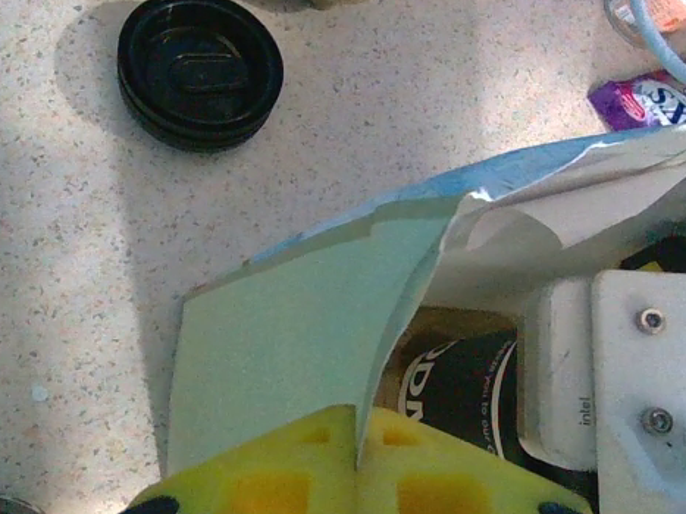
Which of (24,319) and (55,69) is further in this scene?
(55,69)

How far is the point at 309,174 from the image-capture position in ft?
1.21

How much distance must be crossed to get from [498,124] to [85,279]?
0.31m

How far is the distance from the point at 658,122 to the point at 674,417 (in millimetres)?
421

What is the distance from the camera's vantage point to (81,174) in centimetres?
31.6

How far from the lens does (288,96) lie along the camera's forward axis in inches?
14.67

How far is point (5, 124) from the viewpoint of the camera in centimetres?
30.6

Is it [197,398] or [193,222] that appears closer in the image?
[197,398]

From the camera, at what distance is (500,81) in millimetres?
444

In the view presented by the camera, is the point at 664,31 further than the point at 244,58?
Yes

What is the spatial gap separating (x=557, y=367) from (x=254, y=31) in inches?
10.89

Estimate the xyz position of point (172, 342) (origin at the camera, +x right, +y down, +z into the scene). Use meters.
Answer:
(-0.094, 0.047, 0.319)

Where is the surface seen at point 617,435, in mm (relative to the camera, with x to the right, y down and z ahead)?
(54, 35, 114)

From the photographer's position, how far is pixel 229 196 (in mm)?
346

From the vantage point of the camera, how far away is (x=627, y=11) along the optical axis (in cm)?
49.2

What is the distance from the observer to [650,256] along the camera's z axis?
0.18 metres

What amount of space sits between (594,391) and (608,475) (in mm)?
16

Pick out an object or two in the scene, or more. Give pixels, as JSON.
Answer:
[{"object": "paper bag", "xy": [304, 334]}]
